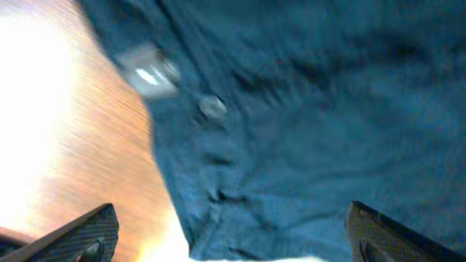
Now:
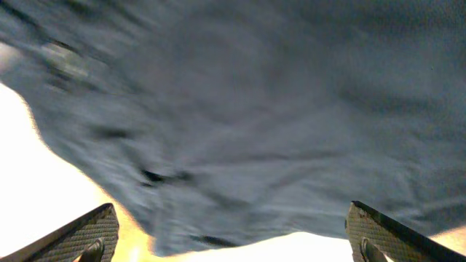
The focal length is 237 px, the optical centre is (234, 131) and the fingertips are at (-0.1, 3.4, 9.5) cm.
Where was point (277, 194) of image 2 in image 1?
[305, 225]
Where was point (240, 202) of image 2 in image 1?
[275, 226]
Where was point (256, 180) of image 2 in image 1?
[294, 211]
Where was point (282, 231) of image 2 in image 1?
[296, 254]
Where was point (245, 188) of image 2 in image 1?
[282, 216]
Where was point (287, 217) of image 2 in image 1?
[304, 243]
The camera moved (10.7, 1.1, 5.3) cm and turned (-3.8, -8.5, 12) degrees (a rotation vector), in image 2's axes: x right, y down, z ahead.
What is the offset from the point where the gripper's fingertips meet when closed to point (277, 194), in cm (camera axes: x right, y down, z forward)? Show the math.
Same point in image 1: (305, 225)
Lens distortion: small
With the camera's turn undone = (305, 225) rotated by (3.8, 8.5, -12) degrees = (361, 192)
Parallax in x = 361 - 277 = 84 px
Pixels from centre = 361 - 234 = 127 px
Depth = (focal length × move right - pixels from centre × move ahead) / parallax = (237 × 10.7 - 127 × 5.3) / 84 = (2535.9 - 673.1) / 84 = 1862.8 / 84 = 22.2 cm
Right of the camera = (x - centre x) × depth / focal length = (277 - 234) × 22.2 / 237 = 4.0 cm
Down from the camera = (y - centre y) × depth / focal length = (194 - 131) × 22.2 / 237 = 5.9 cm
From the fingertips = (right, down, depth) - fingertips = (4.0, 5.9, 22.2) - (-0.1, 3.4, 9.5) = (4.1, 2.5, 12.7) cm
Between the fingers? no
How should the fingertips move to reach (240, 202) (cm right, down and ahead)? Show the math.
Same point in image 1: (275, 226)
Lens distortion: small
With the camera's turn undone = (275, 226) rotated by (3.8, 8.5, -12) degrees = (329, 198)
Parallax in x = 329 - 240 = 89 px
Pixels from centre = 329 - 234 = 95 px
Depth = (focal length × move right - pixels from centre × move ahead) / parallax = (237 × 10.7 - 95 × 5.3) / 89 = (2535.9 - 503.5) / 89 = 2032.4 / 89 = 22.8 cm
Right of the camera = (x - centre x) × depth / focal length = (240 - 234) × 22.8 / 237 = 0.6 cm
Down from the camera = (y - centre y) × depth / focal length = (202 - 131) × 22.8 / 237 = 6.8 cm
From the fingertips = (right, down, depth) - fingertips = (0.6, 6.8, 22.8) - (-0.1, 3.4, 9.5) = (0.7, 3.4, 13.3) cm
Between the fingers? no
